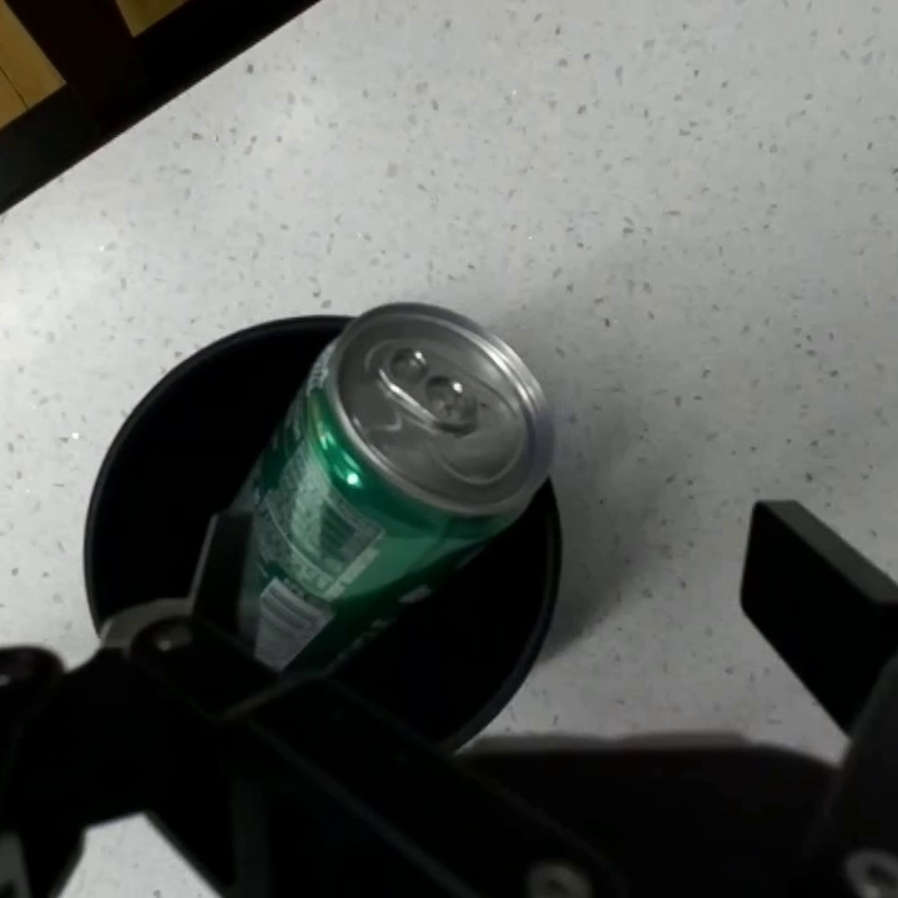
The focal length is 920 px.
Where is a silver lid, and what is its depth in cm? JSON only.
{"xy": [437, 397], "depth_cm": 18.1}
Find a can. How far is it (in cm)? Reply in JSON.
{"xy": [403, 465], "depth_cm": 17.2}
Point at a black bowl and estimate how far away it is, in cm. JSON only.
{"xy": [442, 669], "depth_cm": 26.0}
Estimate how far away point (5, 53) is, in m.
1.108
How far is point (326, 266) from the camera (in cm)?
29.3
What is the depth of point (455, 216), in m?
0.294
